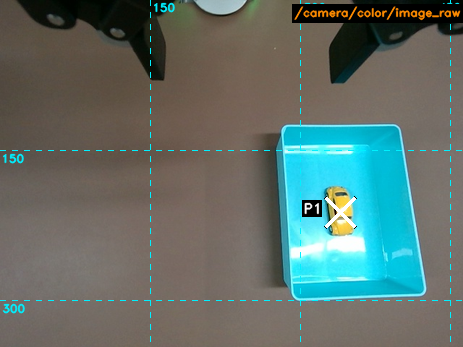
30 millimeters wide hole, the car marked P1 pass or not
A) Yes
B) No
B) No
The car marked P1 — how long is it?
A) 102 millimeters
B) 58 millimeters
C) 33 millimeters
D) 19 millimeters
A) 102 millimeters
